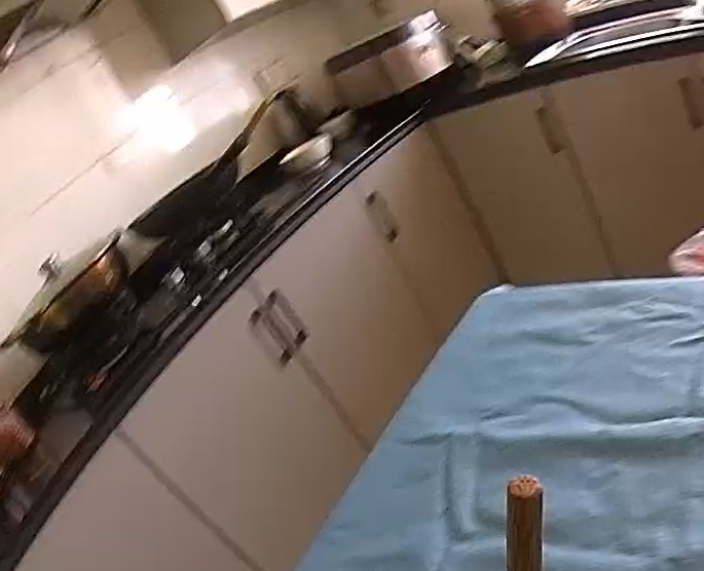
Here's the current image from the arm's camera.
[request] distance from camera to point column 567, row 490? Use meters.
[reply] 0.41 m.
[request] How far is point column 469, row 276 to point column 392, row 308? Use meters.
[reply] 0.34 m.
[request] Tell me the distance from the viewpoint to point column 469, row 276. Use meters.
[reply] 1.76 m.
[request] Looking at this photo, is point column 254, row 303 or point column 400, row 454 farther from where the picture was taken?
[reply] Point column 254, row 303.
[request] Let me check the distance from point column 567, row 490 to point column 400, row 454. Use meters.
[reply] 0.17 m.
